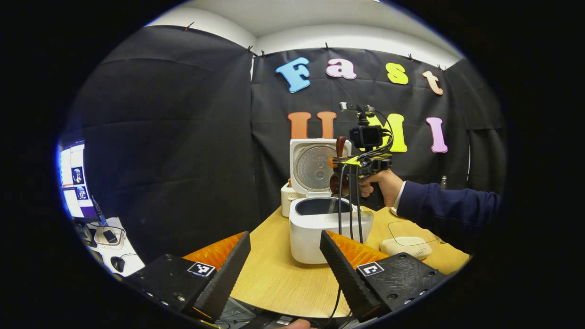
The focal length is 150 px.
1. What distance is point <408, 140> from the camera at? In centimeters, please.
74.5 cm
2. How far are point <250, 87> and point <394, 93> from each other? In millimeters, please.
1019 mm
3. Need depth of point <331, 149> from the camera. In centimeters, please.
51.7 cm
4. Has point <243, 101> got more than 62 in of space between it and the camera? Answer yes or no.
No
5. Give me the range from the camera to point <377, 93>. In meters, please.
0.776 m
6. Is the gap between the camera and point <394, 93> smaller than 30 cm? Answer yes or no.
No
